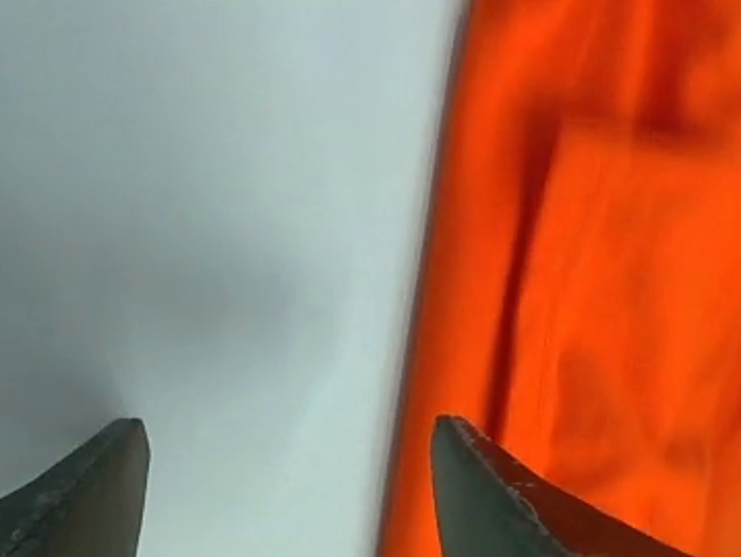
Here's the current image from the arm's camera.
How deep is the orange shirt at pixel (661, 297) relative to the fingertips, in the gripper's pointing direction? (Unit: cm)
5.6 centimeters
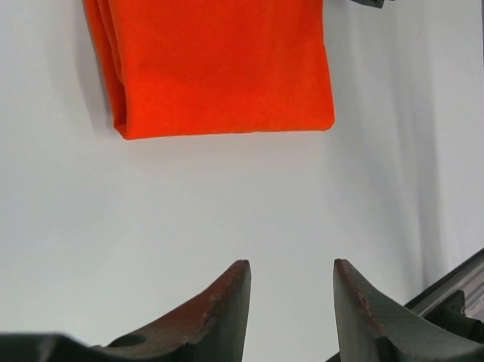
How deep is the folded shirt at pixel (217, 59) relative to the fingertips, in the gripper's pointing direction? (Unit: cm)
21.9 centimeters
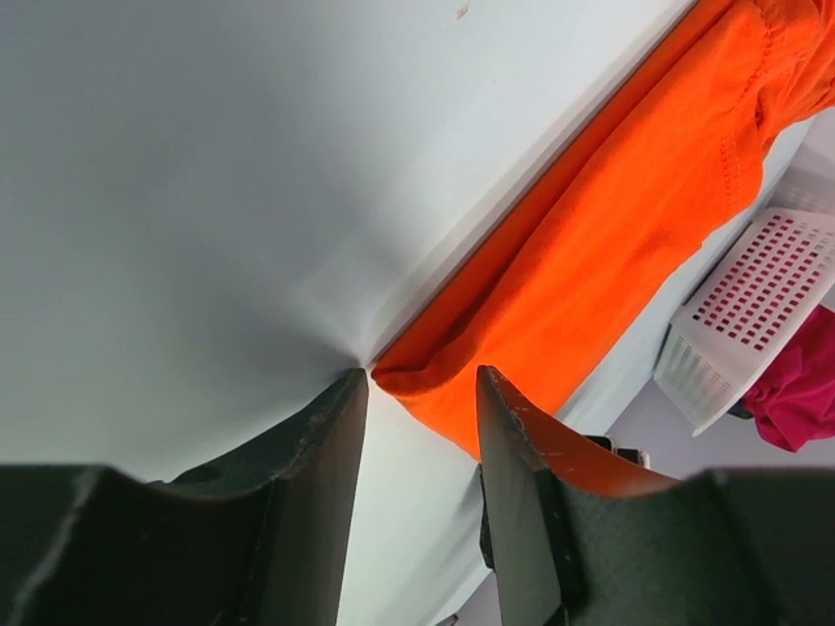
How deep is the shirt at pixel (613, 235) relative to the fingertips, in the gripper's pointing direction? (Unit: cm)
7.8 centimeters
